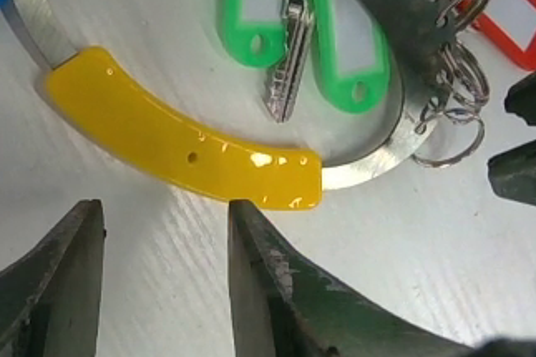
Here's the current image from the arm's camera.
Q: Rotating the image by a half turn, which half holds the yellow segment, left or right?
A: right
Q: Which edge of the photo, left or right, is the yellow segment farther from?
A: right
